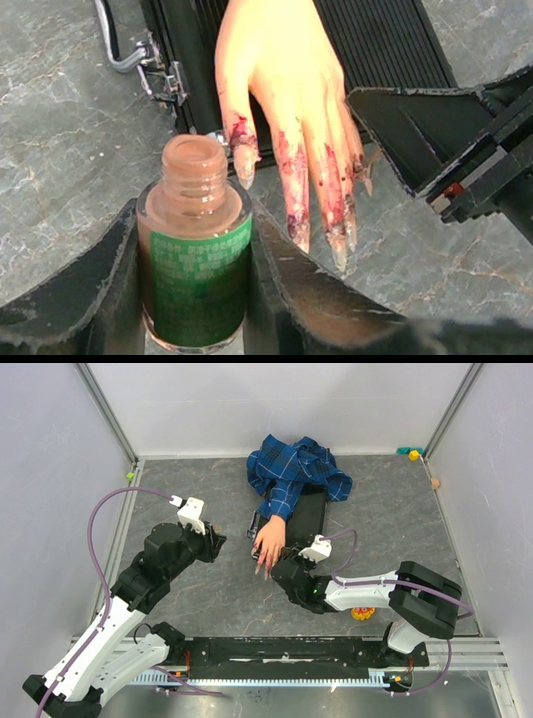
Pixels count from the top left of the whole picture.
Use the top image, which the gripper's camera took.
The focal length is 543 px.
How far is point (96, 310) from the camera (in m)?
0.077
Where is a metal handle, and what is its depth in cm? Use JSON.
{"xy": [105, 11], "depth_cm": 42.9}
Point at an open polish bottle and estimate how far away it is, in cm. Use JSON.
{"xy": [195, 255], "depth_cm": 10.9}
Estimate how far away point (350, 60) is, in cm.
38.1
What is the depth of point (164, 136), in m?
0.413
